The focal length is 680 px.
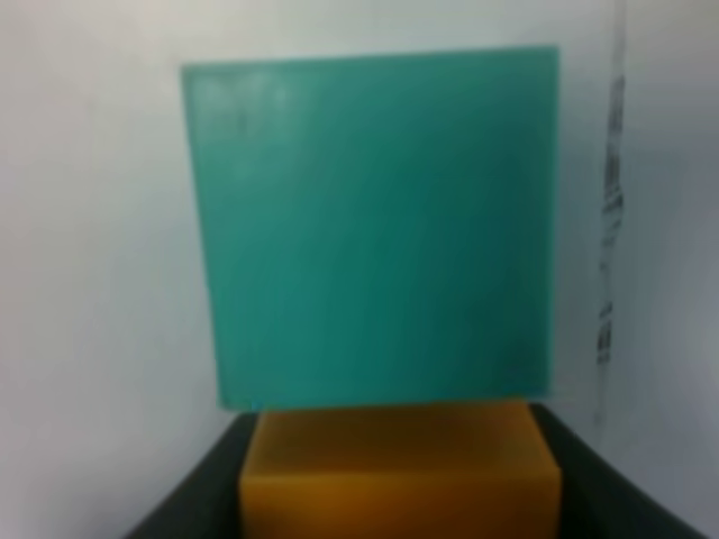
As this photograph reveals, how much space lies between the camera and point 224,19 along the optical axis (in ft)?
0.38

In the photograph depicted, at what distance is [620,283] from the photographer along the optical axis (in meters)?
0.13

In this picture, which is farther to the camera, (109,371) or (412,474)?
(109,371)

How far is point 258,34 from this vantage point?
117 millimetres

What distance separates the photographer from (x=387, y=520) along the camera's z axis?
10.1 centimetres

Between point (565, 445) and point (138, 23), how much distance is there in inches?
3.86

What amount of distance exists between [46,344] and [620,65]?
0.11 meters

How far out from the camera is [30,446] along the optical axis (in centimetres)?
13.1

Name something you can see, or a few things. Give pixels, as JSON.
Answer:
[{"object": "small matte orange cube", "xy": [400, 472]}]

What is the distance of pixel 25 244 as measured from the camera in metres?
0.12

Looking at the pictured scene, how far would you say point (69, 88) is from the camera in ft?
0.38

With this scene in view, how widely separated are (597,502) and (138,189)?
0.294 feet

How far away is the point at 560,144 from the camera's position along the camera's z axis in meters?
0.12

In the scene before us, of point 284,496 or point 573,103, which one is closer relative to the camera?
point 284,496

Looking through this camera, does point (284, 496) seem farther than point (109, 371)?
No

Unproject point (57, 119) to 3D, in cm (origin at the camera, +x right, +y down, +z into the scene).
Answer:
(-5.2, -2.6, 11.8)

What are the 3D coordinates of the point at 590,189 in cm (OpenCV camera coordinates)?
(4.1, -1.5, 12.4)

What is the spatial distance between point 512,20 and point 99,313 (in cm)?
8.9
